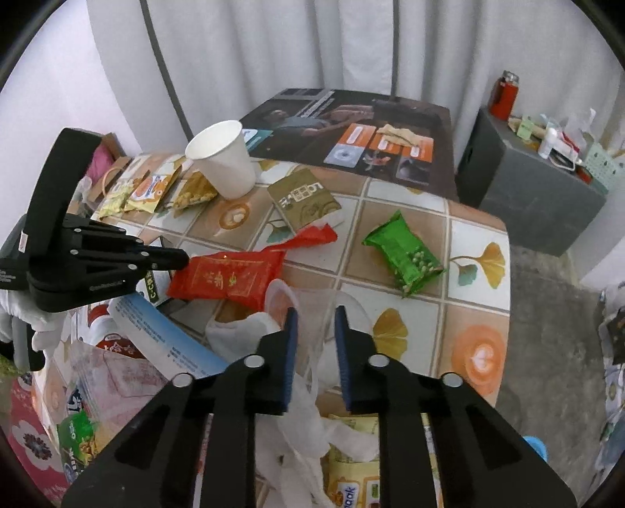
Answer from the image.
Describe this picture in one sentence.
Black gripper jaws reach over a tile-patterned table scattered with colourful packets, plastic bags and a white cup, with pale curtains behind.
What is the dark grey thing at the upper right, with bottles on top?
It is a grey cabinet.
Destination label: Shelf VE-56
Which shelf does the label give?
The label gives shelf VE-56.
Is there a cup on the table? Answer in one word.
Yes
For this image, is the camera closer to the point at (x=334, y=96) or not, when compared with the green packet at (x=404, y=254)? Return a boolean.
False
